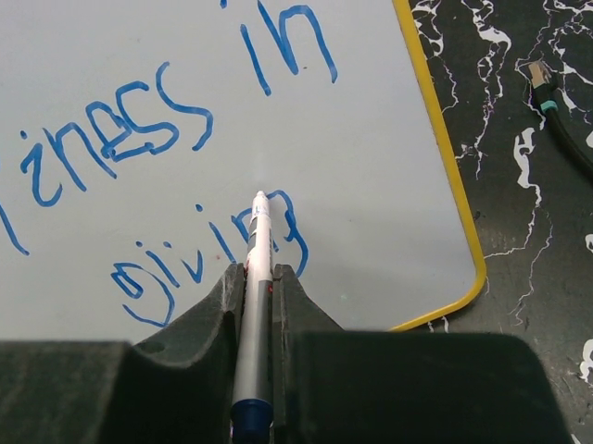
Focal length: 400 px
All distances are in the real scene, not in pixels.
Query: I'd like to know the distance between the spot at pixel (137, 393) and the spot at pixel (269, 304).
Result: around 7.6 centimetres
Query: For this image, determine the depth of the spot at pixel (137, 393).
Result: around 3.5 centimetres
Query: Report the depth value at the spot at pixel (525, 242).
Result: around 27.7 centimetres
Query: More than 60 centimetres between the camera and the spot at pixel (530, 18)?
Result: no
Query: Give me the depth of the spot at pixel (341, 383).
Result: around 3.2 centimetres
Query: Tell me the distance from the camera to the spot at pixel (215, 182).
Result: around 20.0 centimetres
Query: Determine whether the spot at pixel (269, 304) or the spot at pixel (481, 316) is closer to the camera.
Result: the spot at pixel (269, 304)
